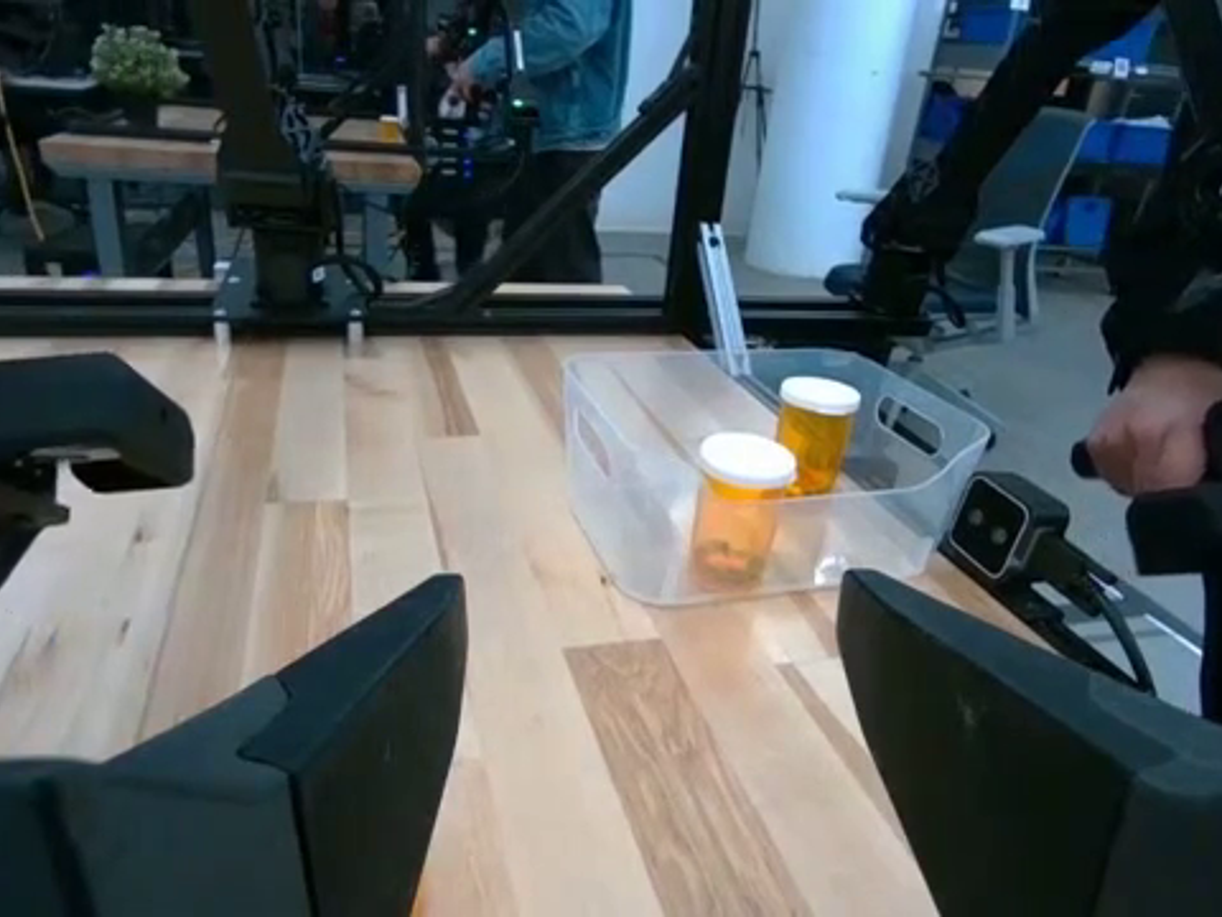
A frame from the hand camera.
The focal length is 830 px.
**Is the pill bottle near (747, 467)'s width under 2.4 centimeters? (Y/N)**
N.

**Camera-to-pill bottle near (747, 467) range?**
Around 38.6 centimeters.

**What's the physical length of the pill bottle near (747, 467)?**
around 7.5 centimeters

